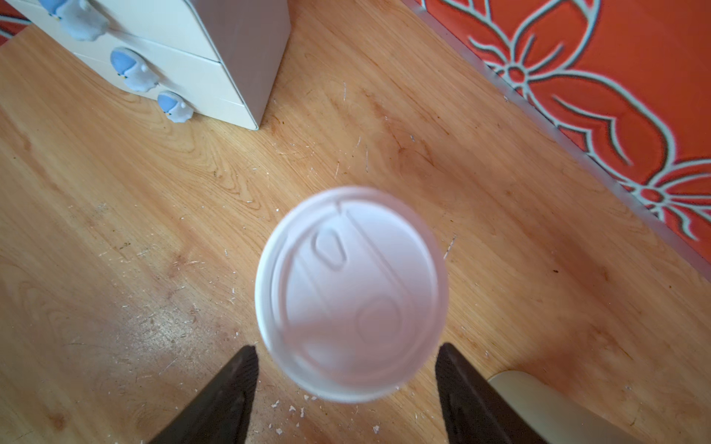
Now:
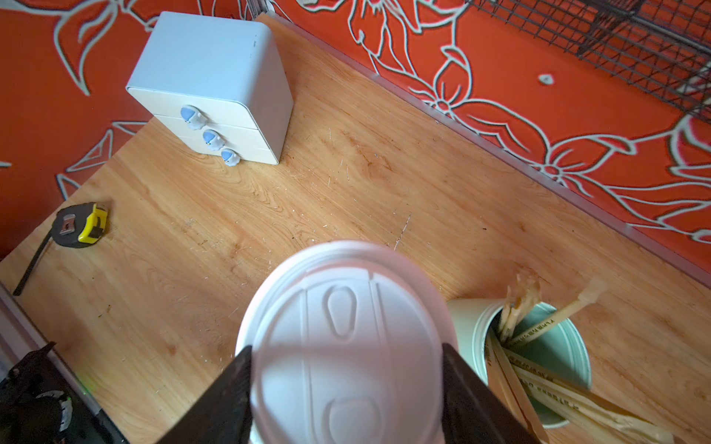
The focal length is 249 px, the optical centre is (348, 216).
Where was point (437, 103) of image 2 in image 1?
[507, 70]
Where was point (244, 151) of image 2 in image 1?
[199, 100]
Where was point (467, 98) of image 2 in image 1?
[564, 67]
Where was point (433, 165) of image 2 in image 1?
[494, 165]
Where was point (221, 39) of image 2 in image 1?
out of view
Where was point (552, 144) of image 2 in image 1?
[679, 161]
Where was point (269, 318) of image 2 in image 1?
moved
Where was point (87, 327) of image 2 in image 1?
out of view
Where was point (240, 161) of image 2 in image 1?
[194, 116]
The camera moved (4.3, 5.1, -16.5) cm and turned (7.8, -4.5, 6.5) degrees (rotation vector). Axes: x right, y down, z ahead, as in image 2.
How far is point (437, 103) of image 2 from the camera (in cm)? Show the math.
Match in image 1: (507, 70)
Lens distortion: small, but non-square pixels can throw off triangulation
Depth ≈ 51.5 cm
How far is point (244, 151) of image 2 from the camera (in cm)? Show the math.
Match in image 1: (199, 100)
Lens distortion: small, but non-square pixels can throw off triangulation
Depth ≈ 45.0 cm
